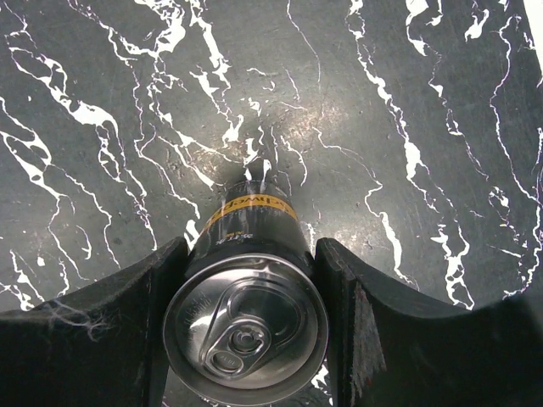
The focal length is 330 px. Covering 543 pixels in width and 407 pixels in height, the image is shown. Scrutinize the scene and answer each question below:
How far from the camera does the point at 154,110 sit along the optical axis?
241mm

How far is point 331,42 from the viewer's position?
0.775 ft

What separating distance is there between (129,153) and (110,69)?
0.060 m

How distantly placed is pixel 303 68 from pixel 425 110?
96 millimetres

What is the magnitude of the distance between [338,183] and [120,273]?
0.613 feet

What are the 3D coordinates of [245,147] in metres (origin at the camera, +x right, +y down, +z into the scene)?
(-0.020, -0.044, 0.248)

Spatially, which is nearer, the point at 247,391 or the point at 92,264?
the point at 247,391

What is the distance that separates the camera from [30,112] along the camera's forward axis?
238 mm

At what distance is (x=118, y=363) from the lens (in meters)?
0.078

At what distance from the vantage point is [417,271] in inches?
10.65

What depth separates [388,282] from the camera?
3.67 inches

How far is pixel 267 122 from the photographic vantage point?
0.804ft

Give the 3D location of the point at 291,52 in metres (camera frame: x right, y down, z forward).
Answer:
(0.014, -0.110, 0.237)

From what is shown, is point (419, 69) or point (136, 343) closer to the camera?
point (136, 343)

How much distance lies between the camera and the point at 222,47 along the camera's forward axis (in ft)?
0.770

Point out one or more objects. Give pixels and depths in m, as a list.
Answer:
- dark can [246,321]: 0.102 m

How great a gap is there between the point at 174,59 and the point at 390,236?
210 millimetres
